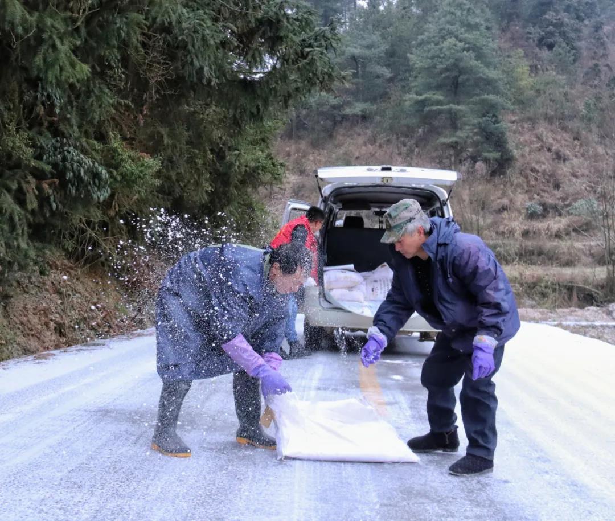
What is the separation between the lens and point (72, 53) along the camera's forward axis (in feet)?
26.3

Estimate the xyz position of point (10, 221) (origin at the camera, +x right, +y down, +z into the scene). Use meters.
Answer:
(-3.40, -0.45, 8.80)

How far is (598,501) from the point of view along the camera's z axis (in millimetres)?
3883

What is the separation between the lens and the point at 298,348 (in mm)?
9023

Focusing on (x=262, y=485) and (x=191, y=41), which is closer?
(x=262, y=485)

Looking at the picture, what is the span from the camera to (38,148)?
935 cm

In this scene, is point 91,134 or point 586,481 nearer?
point 586,481

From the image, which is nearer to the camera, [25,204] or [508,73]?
[25,204]

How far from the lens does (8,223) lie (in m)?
8.75

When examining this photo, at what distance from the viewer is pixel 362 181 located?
883cm

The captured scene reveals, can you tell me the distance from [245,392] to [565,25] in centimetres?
5854

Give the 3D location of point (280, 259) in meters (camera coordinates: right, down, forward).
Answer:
(-0.15, -0.01, 4.14)

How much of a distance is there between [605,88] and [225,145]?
137ft

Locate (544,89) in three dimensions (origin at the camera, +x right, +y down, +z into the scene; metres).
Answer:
(15.90, -11.45, 51.44)

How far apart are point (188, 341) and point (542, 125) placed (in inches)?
1899

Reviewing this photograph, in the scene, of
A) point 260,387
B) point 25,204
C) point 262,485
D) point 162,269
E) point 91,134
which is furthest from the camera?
point 162,269

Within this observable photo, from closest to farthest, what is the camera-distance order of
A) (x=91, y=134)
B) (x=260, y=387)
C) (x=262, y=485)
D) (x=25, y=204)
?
(x=262, y=485) < (x=260, y=387) < (x=25, y=204) < (x=91, y=134)

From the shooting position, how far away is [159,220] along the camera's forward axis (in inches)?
564

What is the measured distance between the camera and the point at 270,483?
4020 millimetres

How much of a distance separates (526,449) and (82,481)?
2.75 meters

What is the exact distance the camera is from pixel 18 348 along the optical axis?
909 cm

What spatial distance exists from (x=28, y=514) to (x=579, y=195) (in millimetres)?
41138

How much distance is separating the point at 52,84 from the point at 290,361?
3.88 m
